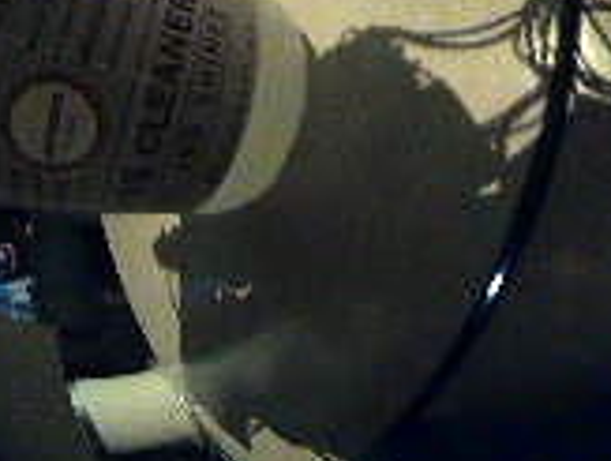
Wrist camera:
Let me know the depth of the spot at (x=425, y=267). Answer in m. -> 0.075
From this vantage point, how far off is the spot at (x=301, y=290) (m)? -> 0.109
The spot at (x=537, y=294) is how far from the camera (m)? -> 0.060
